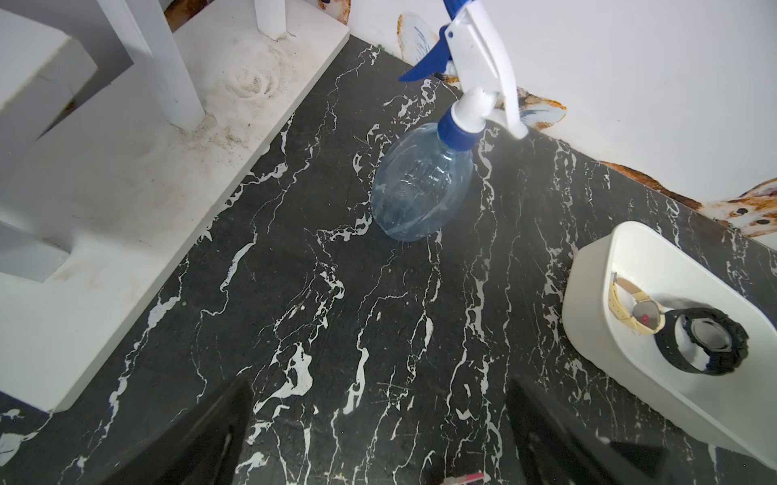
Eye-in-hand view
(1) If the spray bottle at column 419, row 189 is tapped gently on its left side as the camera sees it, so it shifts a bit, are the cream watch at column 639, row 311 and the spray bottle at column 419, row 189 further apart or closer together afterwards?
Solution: closer together
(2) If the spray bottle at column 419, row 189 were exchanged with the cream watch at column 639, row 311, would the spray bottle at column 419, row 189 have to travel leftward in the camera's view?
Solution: no
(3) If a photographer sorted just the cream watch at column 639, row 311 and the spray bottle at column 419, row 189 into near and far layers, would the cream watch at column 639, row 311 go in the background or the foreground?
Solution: the background
